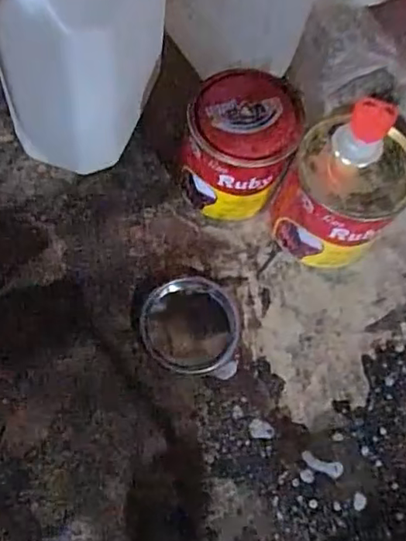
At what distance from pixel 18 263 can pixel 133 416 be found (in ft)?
0.680

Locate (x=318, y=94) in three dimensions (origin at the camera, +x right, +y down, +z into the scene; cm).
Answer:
(12.9, -20.4, 69.5)

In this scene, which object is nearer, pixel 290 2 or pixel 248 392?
pixel 248 392

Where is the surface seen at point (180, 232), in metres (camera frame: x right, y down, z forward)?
(-0.028, -0.042, 0.647)

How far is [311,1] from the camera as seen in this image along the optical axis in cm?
66.3

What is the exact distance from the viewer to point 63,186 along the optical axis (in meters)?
0.647

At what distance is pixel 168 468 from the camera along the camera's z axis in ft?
1.799

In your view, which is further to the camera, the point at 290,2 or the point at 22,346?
the point at 290,2

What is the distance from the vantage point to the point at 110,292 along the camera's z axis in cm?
61.2

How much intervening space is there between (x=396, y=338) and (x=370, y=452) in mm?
121

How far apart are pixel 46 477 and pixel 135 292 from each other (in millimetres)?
208

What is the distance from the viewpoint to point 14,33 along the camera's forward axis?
47.7 cm

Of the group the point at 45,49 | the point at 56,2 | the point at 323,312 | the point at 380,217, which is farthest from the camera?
the point at 323,312

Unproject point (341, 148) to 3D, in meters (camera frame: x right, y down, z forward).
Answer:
(0.127, -0.116, 0.574)

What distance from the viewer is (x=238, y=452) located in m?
0.565

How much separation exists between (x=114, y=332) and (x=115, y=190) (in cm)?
16.8

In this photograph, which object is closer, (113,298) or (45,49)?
(45,49)

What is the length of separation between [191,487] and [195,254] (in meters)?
0.243

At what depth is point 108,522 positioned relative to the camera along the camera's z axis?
523 mm

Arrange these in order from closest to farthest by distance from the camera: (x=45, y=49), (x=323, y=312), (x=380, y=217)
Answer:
(x=45, y=49), (x=380, y=217), (x=323, y=312)

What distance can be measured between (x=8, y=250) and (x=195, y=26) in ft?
1.115

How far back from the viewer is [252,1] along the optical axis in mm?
649

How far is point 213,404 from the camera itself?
57.7 centimetres
